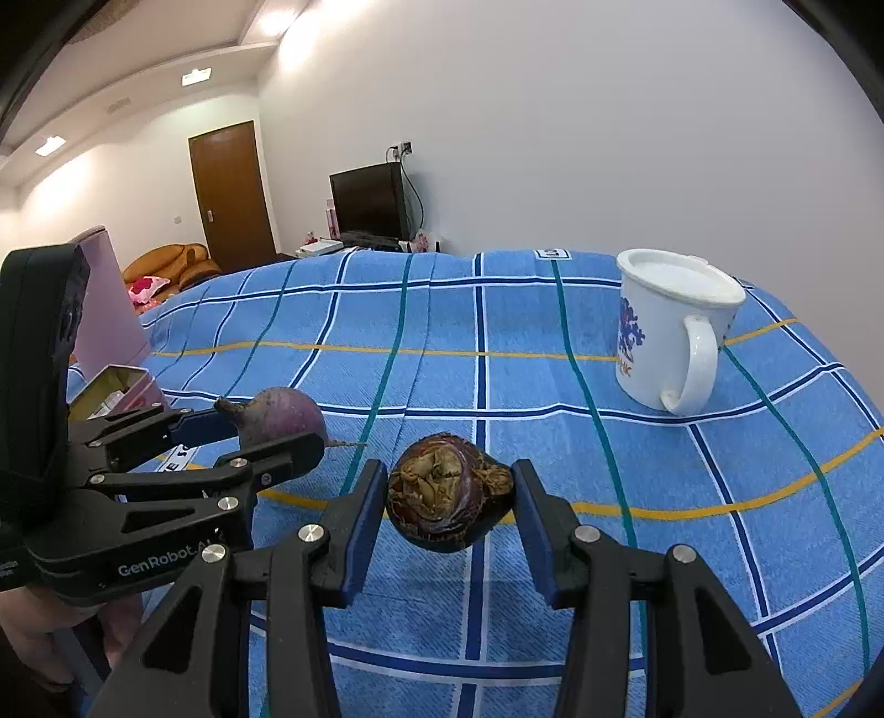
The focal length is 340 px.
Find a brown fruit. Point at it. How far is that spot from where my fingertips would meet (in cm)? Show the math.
Where the fingertips would meet: at (448, 473), depth ≈ 12.9 cm
Brown fruit: at (448, 500), depth ≈ 10.1 cm
Ahead = object depth − fingertip depth = 10.1 − 12.9 = -2.8 cm
Right of the fingertips ≈ 0.0 cm
Down from the fingertips ≈ 0.1 cm
Total distance = √(ahead² + right² + down²) = √((-2.8)² + 0.0² + 0.1²) = 2.8 cm
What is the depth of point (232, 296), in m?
0.373
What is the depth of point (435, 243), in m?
1.518
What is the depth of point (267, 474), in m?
0.117
